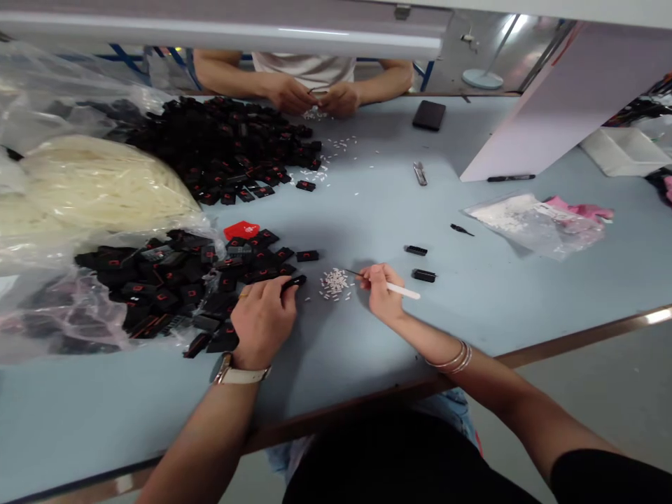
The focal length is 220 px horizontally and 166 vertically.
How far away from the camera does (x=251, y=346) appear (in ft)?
0.978

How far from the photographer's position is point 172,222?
0.391 m

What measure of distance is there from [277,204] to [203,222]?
133mm

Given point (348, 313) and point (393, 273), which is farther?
point (348, 313)

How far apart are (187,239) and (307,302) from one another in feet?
0.762

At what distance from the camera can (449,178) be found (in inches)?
19.30

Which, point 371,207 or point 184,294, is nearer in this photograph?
point 184,294

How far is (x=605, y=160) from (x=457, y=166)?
46.9cm

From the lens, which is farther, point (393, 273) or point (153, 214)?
point (153, 214)

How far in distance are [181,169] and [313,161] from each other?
0.806ft

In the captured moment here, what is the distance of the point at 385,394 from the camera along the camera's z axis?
30.7 centimetres

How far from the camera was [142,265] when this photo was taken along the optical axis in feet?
1.289

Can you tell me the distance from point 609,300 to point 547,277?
14.4 cm

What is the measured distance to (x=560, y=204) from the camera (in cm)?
43.0

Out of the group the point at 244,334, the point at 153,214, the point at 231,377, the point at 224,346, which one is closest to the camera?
the point at 231,377

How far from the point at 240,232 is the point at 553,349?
0.615 meters

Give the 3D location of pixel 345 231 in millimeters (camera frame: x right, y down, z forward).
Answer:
(21, -53, 437)

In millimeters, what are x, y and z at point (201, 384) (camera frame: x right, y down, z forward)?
(-162, 217, 318)

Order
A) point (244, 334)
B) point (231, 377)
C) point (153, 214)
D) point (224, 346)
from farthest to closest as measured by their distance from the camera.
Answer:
point (153, 214) > point (224, 346) > point (244, 334) > point (231, 377)

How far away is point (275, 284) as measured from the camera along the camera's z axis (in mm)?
321

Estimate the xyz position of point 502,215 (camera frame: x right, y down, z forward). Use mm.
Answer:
(374, -108, 435)

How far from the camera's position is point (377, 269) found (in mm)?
305

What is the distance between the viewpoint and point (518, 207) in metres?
0.438
